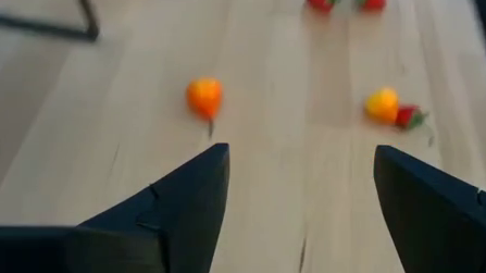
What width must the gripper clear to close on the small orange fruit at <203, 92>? 30 mm
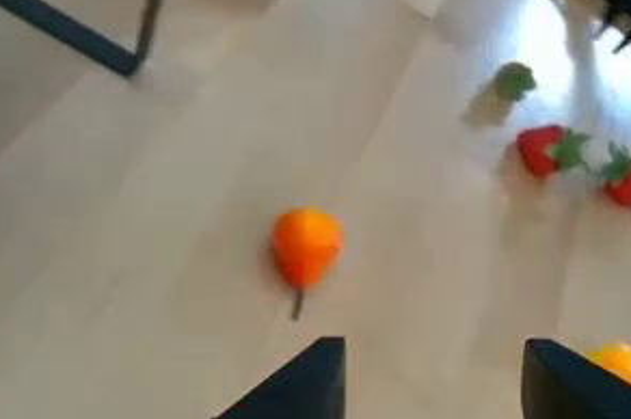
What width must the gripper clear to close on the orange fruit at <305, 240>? 31 mm
